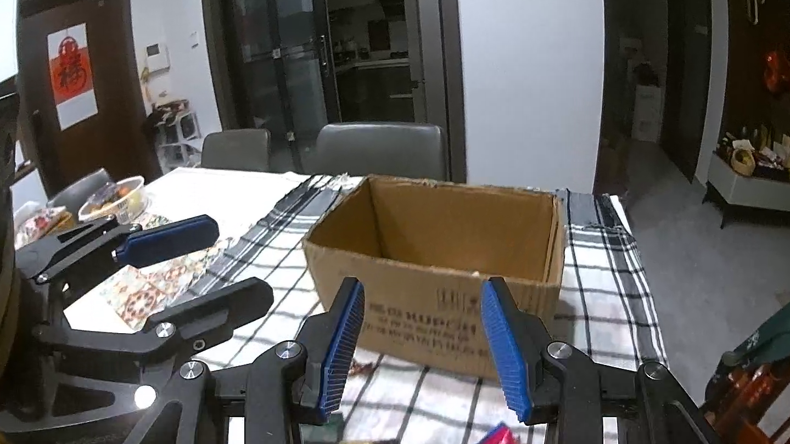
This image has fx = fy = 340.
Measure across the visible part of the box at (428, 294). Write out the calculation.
True span ≈ 20.5 cm
Edges: (422, 365), (440, 181)
Span in pixels = √((440 - 422)² + (365 - 181)²) = 185 px
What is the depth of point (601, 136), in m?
1.320
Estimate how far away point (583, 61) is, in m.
1.167
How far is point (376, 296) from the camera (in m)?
0.295
